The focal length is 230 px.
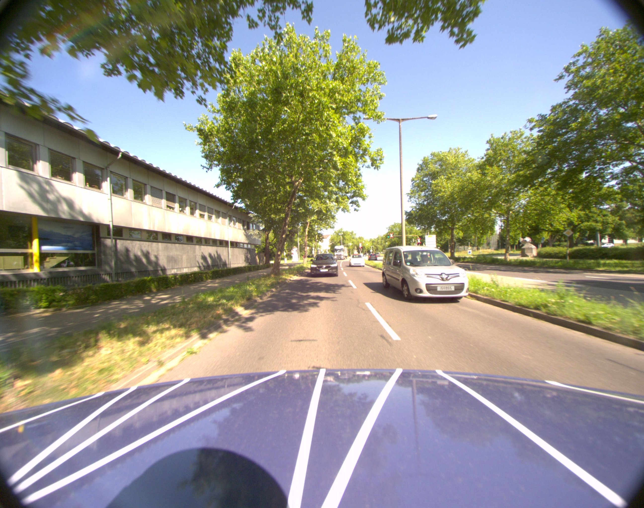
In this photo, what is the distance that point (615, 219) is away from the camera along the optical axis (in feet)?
105

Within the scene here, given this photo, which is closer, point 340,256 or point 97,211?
point 97,211

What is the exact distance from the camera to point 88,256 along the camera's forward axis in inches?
626

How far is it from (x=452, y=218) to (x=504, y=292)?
29.4 metres

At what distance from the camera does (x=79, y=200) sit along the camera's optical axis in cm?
1240

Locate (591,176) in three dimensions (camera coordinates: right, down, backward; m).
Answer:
(19.41, -5.77, -16.34)

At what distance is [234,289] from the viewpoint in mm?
10749

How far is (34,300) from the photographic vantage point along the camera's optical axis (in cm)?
754

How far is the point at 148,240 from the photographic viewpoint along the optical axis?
686 inches

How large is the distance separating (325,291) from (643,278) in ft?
53.3

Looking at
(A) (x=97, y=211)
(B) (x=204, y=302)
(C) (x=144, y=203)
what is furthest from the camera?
(C) (x=144, y=203)

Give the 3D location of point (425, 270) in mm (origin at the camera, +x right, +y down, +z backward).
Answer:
(3561, 482, -7908)

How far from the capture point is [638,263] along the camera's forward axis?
16.9m

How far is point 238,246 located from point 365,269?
20.3m

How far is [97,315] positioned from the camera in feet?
24.6

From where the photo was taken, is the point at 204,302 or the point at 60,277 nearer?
the point at 204,302

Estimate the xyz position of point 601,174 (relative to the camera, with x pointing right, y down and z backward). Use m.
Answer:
(21.89, -6.42, -17.77)

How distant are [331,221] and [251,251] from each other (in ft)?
48.1

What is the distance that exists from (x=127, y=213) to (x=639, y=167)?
3257 centimetres

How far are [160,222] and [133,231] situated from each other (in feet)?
6.94

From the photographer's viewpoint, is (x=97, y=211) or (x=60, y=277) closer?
(x=60, y=277)

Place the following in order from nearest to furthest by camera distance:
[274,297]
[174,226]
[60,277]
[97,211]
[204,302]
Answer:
[204,302] < [274,297] < [60,277] < [97,211] < [174,226]

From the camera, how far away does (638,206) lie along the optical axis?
31284 millimetres
